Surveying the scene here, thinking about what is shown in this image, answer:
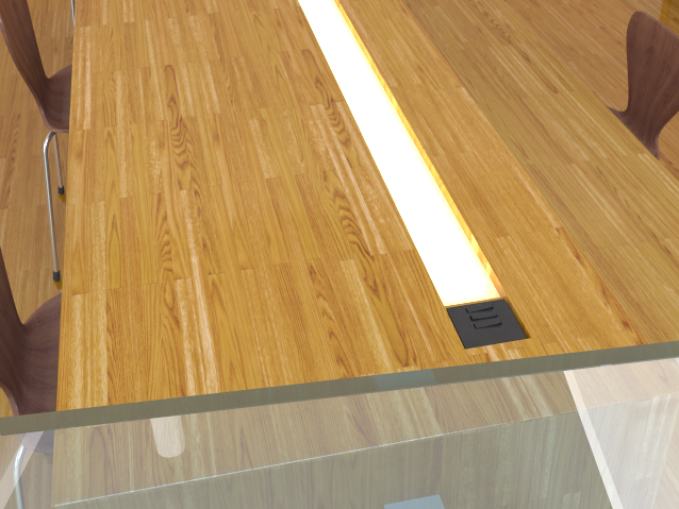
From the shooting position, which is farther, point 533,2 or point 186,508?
point 533,2

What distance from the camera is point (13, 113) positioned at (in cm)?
309

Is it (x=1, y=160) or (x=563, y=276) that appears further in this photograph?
(x=1, y=160)

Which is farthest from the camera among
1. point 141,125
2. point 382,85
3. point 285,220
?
point 382,85

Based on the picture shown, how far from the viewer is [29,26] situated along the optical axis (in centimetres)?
229

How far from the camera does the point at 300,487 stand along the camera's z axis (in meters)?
1.02

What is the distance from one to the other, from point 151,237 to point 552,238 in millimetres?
614

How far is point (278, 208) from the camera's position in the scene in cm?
151

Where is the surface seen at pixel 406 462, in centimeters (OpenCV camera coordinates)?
(7, 22, 102)

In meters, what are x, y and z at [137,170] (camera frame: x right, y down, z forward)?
(-0.35, -0.14, 1.62)

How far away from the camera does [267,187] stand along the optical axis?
1564 mm

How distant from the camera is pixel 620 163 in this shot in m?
2.19

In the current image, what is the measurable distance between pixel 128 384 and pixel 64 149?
1.85m

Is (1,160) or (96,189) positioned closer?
(96,189)

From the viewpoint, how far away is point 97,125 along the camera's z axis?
68.9 inches

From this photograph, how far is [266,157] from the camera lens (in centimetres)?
164

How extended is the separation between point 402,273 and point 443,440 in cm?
40

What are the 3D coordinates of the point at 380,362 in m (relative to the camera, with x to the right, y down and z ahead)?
(0.05, 0.14, 1.22)

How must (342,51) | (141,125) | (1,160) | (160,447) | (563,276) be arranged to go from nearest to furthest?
(160,447), (563,276), (141,125), (342,51), (1,160)

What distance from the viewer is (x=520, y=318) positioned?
128 cm

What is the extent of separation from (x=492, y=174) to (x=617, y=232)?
0.52 m

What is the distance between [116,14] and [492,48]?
1.10 metres

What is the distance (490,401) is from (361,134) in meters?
0.82
